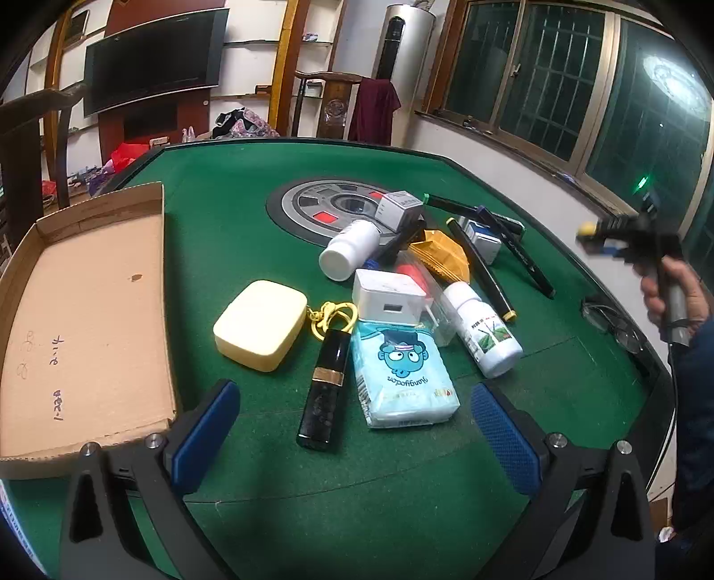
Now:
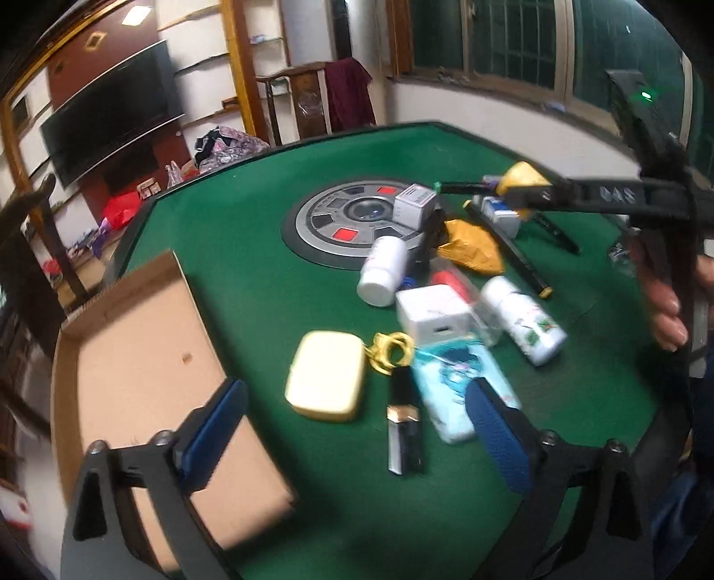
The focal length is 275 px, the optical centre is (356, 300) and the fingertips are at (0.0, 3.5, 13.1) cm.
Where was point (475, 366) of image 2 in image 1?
[420, 351]
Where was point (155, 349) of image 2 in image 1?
[112, 263]
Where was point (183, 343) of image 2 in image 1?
[138, 266]
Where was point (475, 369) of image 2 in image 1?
[420, 354]
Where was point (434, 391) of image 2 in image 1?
[369, 366]
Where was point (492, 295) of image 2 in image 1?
[454, 297]
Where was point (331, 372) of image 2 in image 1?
[266, 317]
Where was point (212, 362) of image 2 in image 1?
[157, 286]
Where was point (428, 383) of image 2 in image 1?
[364, 357]
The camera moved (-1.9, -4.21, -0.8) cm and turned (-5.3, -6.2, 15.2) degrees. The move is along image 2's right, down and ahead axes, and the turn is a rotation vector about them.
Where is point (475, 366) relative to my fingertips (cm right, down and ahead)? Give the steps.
Match in image 1: (420, 351)
Lens distortion: too large to triangulate
Estimated depth ~ 17.4 cm
Right of the camera ~ 8.2 cm
Down from the camera ~ 4.5 cm
From the fingertips = (right, down, depth) - fingertips = (8.2, 4.5, 17.4) - (0.0, 3.5, 13.1) = (8.2, 1.0, 4.3) cm
Between the fingers? no
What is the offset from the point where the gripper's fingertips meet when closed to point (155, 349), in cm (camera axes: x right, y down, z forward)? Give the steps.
Match in image 1: (112, 263)
Lens distortion: large, but it mostly cancels out here
With the camera's turn undone = (112, 263) rotated by (5.3, 6.2, -15.2) degrees = (155, 298)
Disparity in y = 298 - 349 = -51 px
Pixels from centre = 298 - 300 = -2 px
Depth = (focal length * move down - pixels from centre * move ahead) / disparity = (275 * (-4.21) - (-2) * (-0.8)) / (-51) = (-1157.75 - 1.6) / (-51) = -1159.35 / (-51) = 22.7 cm
Right of the camera ~ -20.9 cm
Down from the camera ~ 5.1 cm
From the fingertips = (right, down, depth) - fingertips = (-20.9, 5.1, 22.7) - (0.0, 3.5, 13.1) = (-20.9, 1.6, 9.6) cm
Between the fingers? no
